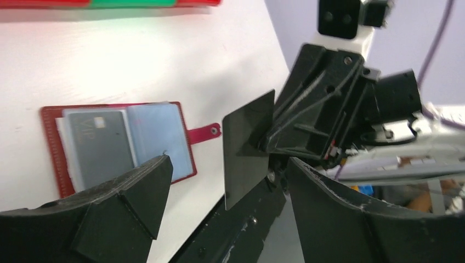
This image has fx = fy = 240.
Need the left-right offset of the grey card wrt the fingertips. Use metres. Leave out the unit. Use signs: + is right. -0.127
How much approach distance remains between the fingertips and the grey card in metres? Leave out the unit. 0.054
